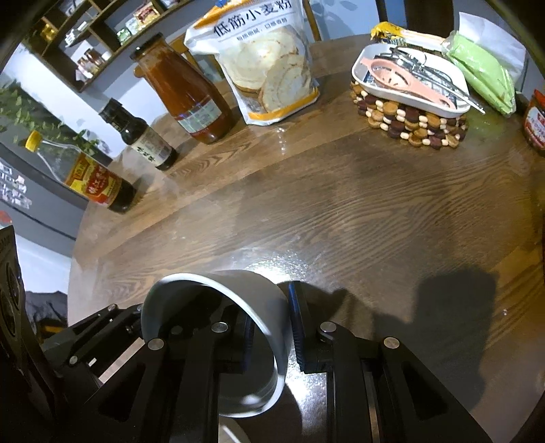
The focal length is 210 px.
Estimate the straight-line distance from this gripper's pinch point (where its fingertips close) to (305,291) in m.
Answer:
0.048

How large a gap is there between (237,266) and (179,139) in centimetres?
27.5

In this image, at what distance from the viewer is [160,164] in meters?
0.289

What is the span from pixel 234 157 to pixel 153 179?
16.7 centimetres

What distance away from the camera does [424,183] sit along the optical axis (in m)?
0.156

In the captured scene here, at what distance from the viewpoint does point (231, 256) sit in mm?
203

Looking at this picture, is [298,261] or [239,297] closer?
[239,297]

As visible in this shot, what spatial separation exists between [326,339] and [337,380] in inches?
0.86

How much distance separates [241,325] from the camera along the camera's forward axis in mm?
81

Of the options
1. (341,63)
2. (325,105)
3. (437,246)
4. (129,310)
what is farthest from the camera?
(341,63)

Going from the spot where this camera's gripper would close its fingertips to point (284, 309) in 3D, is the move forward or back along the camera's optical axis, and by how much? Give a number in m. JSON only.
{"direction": "back", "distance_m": 0.025}

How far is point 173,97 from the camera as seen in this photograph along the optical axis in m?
0.198

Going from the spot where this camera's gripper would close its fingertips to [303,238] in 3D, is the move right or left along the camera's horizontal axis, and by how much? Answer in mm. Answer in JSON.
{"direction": "right", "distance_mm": 28}

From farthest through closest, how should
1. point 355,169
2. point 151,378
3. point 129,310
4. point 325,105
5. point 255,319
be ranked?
point 325,105
point 355,169
point 129,310
point 255,319
point 151,378

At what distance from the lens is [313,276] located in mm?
168

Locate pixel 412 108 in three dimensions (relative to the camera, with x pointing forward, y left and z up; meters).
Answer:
(0.154, -0.149, 0.130)

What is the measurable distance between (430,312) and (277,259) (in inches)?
5.59

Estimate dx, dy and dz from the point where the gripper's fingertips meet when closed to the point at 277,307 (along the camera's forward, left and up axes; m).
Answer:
(-0.033, -0.002, 0.001)

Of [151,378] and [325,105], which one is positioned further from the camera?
[325,105]

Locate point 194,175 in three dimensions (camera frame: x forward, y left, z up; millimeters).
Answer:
(269, 105, 79)

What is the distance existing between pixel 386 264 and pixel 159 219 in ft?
0.913

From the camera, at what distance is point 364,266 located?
6.13 inches

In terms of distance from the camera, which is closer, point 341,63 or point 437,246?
point 437,246

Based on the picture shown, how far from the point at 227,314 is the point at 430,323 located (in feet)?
0.498

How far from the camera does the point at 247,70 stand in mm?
175

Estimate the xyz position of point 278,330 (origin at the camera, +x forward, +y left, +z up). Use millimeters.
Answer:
(83, -3, -42)

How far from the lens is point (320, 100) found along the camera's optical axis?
23.8cm
